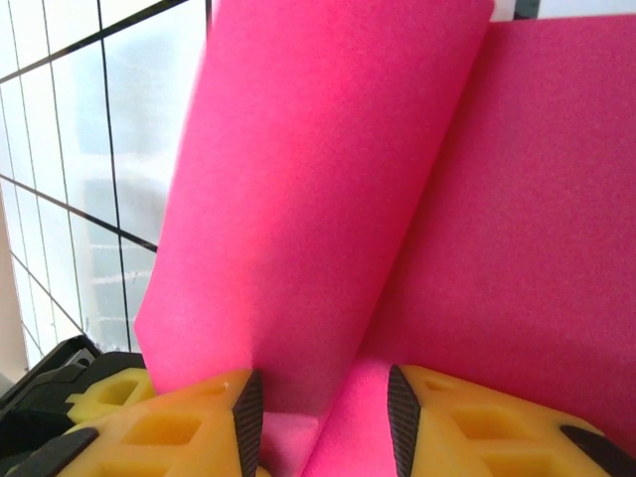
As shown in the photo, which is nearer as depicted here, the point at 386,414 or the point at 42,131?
the point at 386,414

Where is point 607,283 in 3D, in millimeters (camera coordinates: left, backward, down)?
(-47, -63, 7)

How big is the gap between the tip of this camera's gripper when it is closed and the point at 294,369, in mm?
9

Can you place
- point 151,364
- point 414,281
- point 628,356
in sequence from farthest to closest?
point 151,364 > point 414,281 > point 628,356

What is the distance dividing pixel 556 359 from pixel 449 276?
24mm

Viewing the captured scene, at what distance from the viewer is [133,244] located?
205mm

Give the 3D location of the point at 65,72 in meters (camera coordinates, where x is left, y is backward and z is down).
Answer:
(0.157, -0.241, -0.106)

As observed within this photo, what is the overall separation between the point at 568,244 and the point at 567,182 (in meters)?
0.011

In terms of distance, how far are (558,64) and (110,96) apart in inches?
7.86

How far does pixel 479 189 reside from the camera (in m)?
0.075

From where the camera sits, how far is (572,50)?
0.062 metres

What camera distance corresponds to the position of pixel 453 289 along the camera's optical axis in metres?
0.079

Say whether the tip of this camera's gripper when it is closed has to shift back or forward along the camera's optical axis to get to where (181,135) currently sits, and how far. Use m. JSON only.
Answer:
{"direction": "forward", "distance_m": 0.058}

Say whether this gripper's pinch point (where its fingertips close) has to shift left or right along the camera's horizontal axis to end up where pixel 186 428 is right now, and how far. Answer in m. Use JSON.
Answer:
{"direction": "left", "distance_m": 0.026}

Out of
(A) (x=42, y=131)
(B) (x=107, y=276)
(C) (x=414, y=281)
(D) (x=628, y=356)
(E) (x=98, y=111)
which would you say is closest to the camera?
(D) (x=628, y=356)

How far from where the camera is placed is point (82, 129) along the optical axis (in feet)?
0.766

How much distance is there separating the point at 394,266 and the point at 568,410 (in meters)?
0.042

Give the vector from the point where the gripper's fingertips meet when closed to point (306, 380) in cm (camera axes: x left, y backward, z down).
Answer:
(0.5, -0.5, 0.0)

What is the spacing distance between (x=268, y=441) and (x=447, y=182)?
0.081 m

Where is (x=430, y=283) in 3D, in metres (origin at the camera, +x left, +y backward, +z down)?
(-0.024, -0.082, 0.009)

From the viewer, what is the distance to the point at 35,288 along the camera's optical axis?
42.8cm

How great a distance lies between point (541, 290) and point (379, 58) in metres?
0.050

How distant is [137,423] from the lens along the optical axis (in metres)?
0.066

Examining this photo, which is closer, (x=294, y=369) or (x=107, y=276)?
(x=294, y=369)

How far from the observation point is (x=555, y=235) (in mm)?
67

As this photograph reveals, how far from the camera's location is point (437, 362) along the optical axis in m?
0.085

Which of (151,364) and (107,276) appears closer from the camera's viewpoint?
(151,364)
